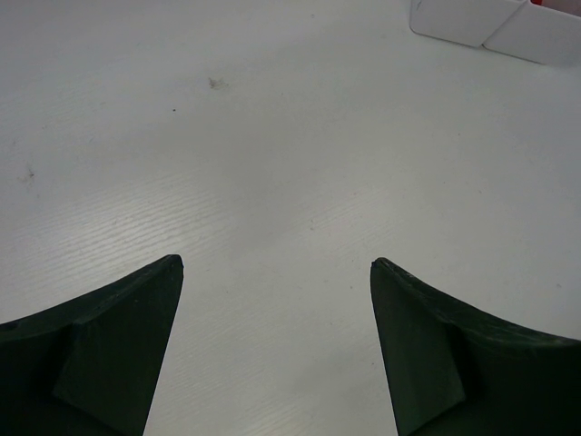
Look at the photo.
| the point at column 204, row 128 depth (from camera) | 35.2 cm |
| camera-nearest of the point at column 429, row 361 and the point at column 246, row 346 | The point at column 429, row 361 |
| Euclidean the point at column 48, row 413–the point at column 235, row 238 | 26.6 cm |
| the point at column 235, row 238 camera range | 33.6 cm |
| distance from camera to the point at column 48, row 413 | 7.0 cm |
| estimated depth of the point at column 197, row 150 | 34.6 cm |
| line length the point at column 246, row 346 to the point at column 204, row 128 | 21.2 cm |
